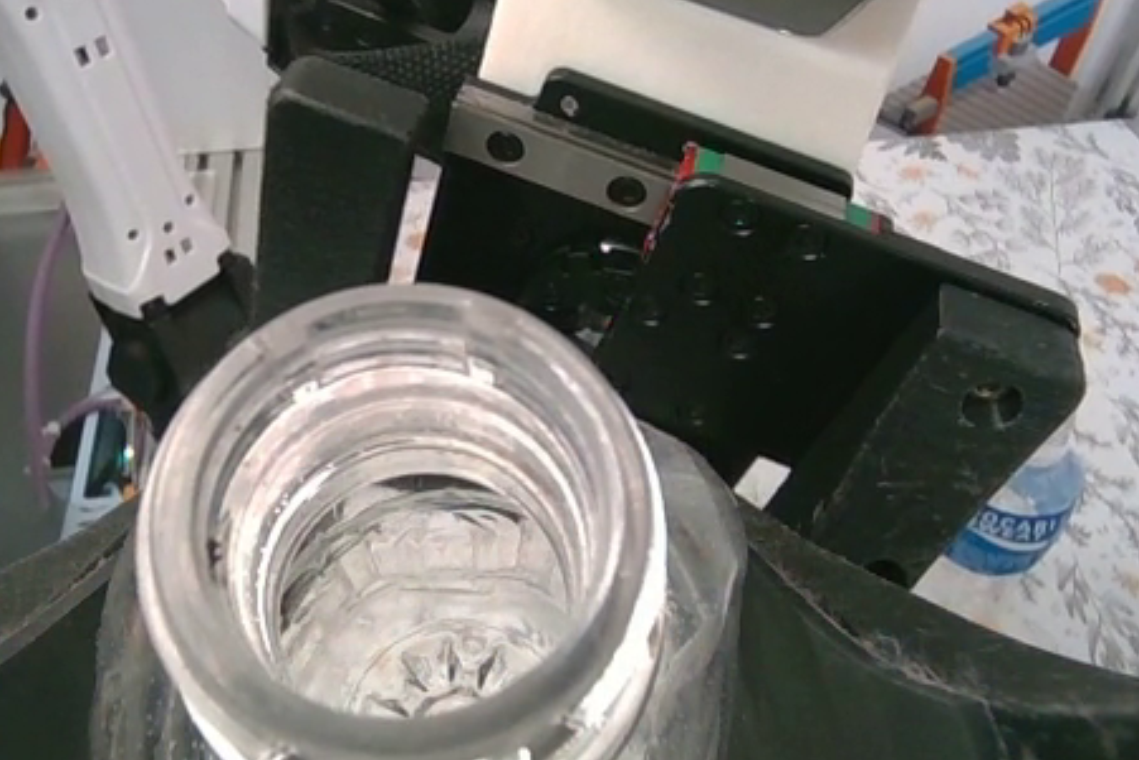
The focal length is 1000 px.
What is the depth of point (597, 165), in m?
0.152
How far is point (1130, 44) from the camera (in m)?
0.849
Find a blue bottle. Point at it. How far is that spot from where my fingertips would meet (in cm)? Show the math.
Where the fingertips would meet: at (445, 485), depth ≈ 14.9 cm
Blue bottle: at (1026, 513), depth ≈ 43.8 cm
Forward = object depth − fingertip depth = 43.8 − 14.9 = 28.9 cm
Right of the fingertips ≈ 25.4 cm
Down from the fingertips ≈ 5.0 cm
Total distance = √(forward² + right² + down²) = √(28.9² + 25.4² + 5.0²) = 38.8 cm
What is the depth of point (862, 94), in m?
0.145
